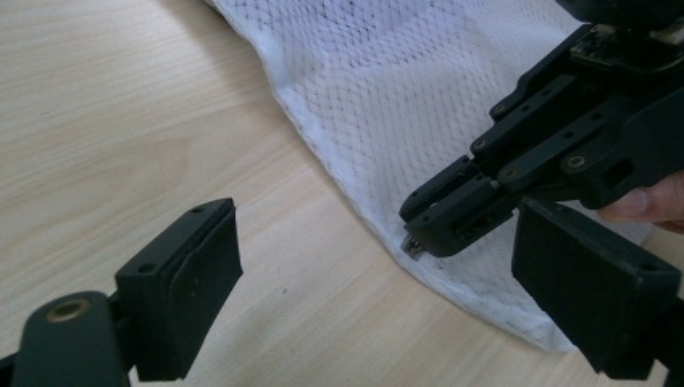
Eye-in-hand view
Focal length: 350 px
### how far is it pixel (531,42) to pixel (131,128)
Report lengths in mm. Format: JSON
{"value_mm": 261}

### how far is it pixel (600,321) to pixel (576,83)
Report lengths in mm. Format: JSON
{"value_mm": 114}

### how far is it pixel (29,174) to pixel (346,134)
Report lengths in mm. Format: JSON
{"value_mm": 149}

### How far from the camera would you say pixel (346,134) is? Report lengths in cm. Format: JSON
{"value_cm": 19.3}

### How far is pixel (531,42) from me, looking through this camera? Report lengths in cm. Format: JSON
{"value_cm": 24.6}

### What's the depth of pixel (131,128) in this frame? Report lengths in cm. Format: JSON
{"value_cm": 17.7}

